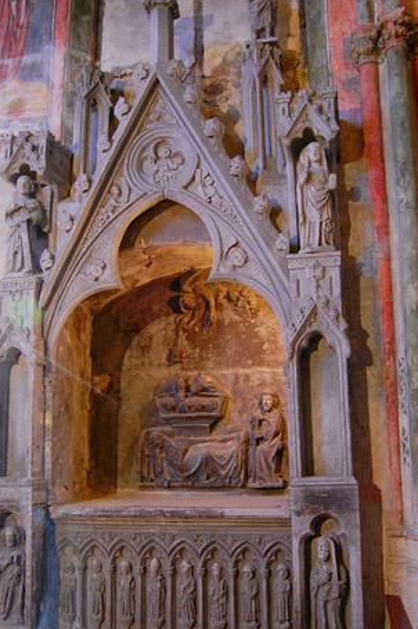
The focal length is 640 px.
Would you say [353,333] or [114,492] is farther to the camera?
[114,492]

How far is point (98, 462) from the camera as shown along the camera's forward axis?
20.0 feet

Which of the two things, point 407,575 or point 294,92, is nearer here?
point 407,575

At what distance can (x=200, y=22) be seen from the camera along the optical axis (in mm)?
6671

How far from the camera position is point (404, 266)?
4.72 m

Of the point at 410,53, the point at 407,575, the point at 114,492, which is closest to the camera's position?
the point at 407,575

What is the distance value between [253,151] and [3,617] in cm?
427

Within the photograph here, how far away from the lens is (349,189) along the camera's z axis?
17.1 ft

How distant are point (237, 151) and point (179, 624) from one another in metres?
3.95

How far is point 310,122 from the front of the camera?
5.01 m

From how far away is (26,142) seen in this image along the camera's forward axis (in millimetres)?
5559

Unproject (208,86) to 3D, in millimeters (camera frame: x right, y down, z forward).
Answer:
(-4, -2226, 6347)

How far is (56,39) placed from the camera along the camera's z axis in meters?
6.78

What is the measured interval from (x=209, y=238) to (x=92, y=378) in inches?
70.9

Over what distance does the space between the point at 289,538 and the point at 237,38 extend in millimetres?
4820

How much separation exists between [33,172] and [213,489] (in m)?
3.27

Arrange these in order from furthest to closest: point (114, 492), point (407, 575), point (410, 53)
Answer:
point (114, 492)
point (410, 53)
point (407, 575)

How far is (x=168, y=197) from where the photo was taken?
534cm

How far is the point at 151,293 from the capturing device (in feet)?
21.3

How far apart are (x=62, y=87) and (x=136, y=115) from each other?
147cm

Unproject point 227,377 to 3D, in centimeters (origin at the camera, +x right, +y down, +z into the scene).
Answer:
(18, 62, 625)

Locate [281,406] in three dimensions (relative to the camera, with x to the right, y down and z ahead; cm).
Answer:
(68, 86, 589)
